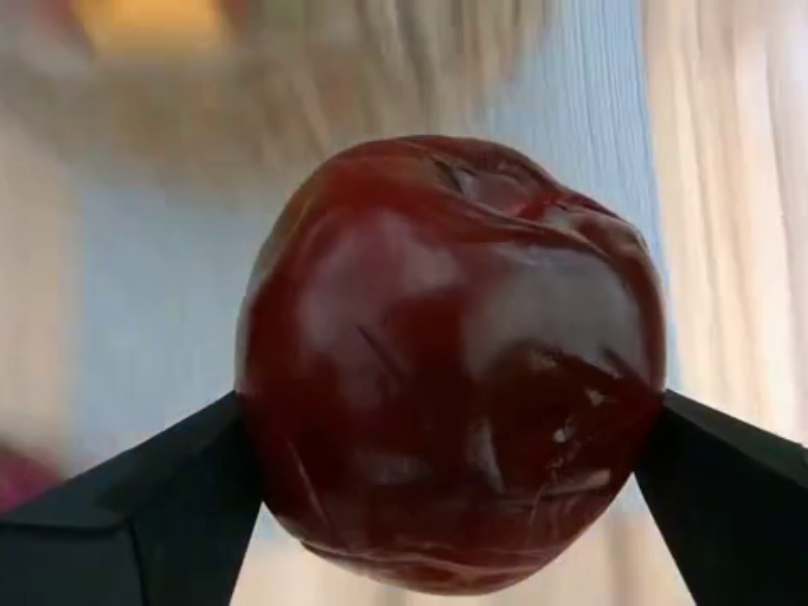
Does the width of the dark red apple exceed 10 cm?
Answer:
No
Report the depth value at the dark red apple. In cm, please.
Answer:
About 7.6 cm
